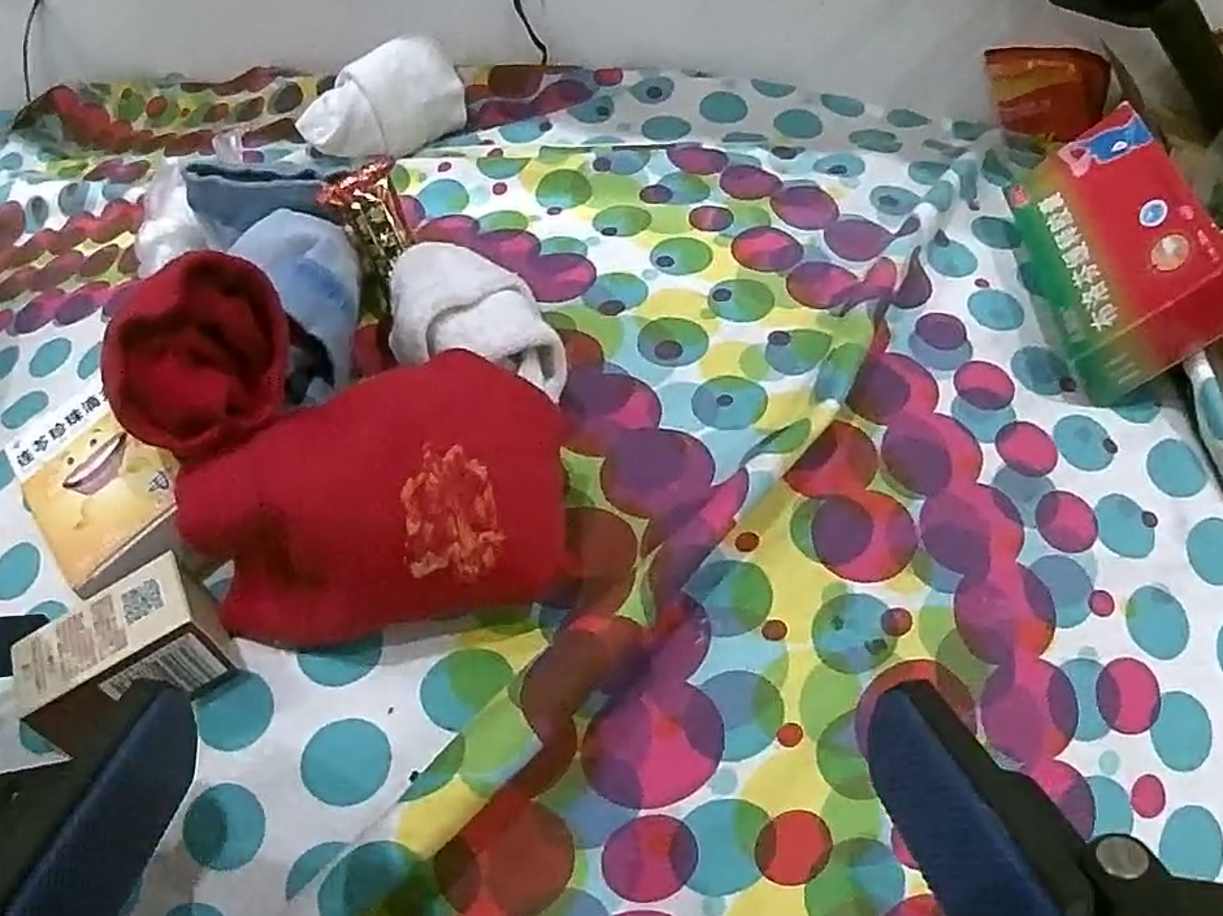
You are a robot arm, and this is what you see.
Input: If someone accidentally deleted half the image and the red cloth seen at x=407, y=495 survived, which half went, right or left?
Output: right
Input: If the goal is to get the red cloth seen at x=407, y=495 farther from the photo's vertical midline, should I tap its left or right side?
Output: right
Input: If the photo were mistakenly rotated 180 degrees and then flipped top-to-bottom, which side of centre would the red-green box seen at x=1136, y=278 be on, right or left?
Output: left
